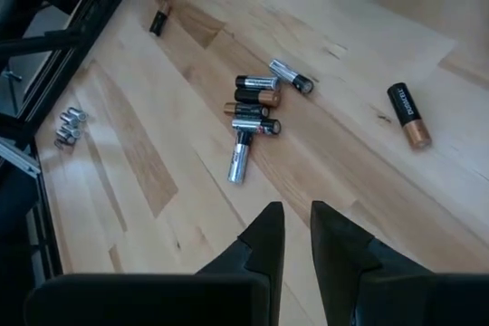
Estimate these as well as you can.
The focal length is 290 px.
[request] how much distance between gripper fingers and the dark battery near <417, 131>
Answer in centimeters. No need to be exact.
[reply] roughly 13 cm
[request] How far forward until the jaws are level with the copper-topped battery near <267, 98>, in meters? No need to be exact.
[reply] roughly 0.18 m
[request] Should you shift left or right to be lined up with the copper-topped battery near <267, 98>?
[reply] left
